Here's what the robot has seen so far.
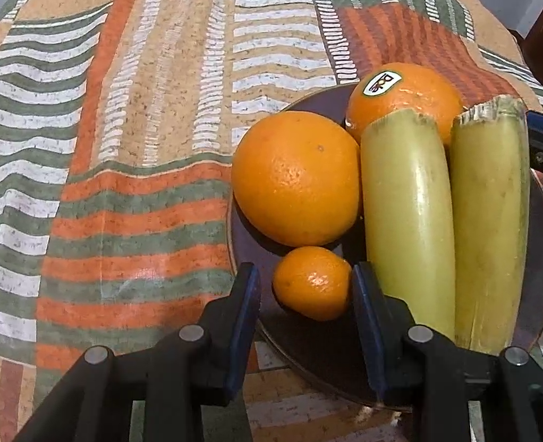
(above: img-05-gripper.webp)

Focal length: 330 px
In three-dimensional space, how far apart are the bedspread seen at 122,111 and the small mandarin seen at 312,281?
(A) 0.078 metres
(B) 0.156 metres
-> B
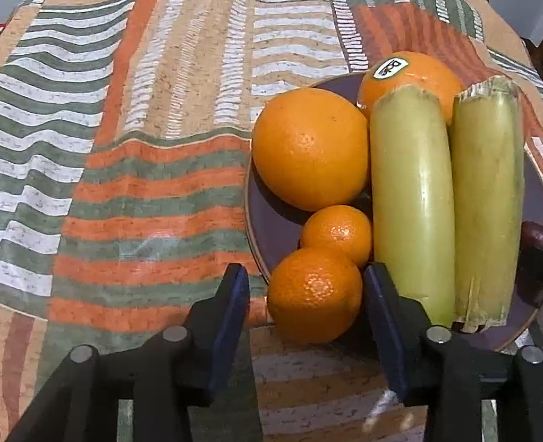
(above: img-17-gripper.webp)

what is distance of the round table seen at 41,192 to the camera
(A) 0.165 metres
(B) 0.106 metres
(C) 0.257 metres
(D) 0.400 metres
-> A
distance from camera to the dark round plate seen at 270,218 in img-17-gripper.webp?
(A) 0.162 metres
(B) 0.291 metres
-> A
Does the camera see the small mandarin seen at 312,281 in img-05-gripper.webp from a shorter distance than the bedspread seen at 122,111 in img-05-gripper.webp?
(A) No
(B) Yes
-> B
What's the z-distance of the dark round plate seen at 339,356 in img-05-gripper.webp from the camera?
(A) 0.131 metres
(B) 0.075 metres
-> A
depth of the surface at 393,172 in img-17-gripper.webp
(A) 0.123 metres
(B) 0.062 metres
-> A
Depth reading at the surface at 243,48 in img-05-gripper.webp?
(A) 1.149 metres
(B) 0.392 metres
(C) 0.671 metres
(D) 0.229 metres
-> D
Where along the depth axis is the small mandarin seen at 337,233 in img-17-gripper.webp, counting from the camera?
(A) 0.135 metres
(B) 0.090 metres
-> A
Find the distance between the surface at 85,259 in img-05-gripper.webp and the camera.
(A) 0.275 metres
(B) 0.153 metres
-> B
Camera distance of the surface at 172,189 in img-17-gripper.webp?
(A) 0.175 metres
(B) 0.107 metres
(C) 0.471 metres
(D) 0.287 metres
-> A
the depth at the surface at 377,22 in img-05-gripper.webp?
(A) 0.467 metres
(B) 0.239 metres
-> B
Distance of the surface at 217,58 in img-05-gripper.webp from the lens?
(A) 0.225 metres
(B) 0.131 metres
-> A
